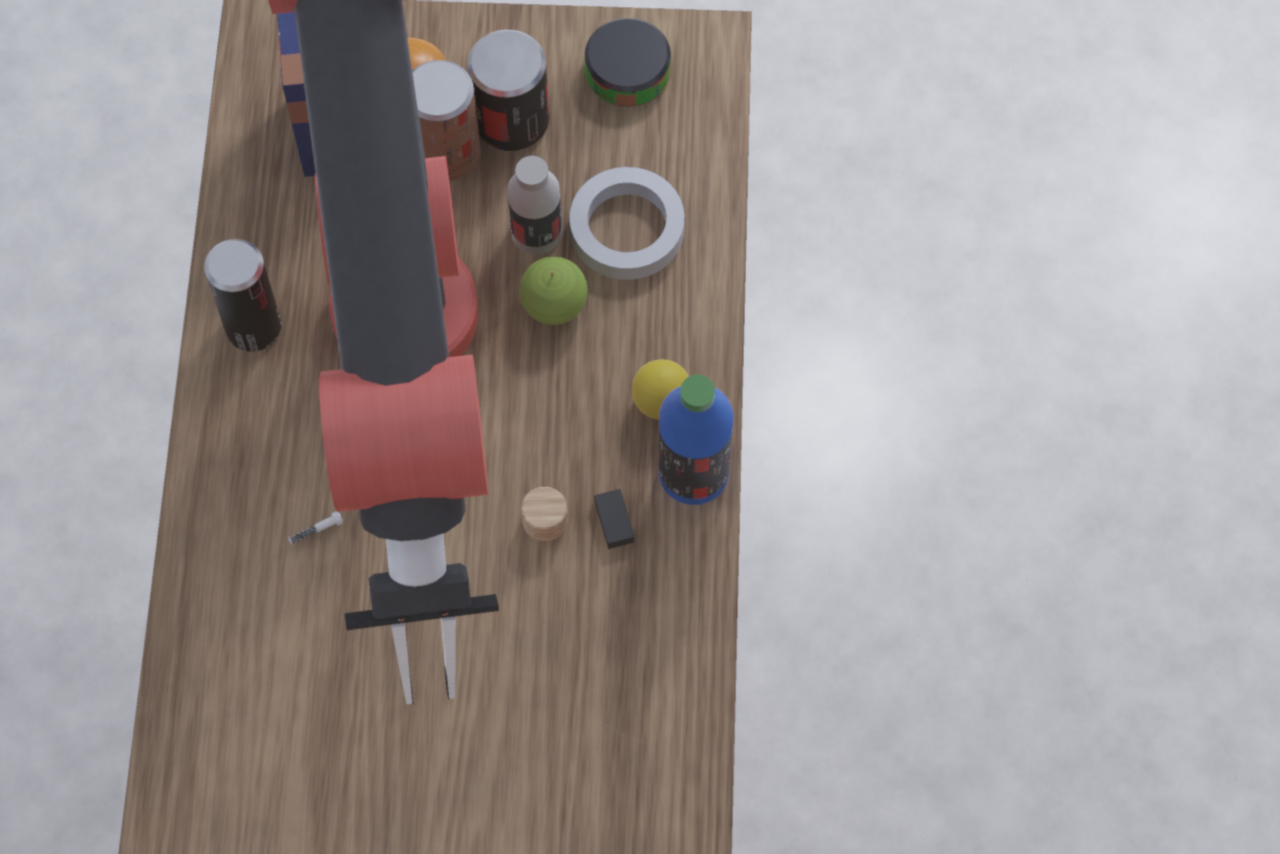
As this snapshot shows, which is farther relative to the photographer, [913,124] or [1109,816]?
[913,124]

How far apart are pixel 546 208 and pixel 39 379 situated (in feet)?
3.48

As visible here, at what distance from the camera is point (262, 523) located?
7.651 feet

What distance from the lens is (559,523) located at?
2299mm

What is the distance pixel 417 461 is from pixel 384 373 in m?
0.07

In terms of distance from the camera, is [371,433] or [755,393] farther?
[755,393]

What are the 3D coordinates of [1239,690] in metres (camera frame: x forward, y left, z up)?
(3.019, -0.710, -0.312)

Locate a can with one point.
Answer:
(447, 115)

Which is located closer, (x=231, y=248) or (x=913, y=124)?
(x=231, y=248)

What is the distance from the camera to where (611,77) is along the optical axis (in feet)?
8.14

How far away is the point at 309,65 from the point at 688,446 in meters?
0.52

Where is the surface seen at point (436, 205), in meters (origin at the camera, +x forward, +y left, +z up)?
(2.197, 0.175, 0.191)

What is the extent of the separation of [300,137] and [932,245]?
1.10 meters

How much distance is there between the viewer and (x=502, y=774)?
223.6cm

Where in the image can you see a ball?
(656, 385)

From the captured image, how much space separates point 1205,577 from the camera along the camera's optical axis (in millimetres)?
3076

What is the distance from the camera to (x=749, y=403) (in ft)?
10.40

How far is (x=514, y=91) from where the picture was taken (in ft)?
7.84

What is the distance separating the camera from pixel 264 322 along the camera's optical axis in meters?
2.36
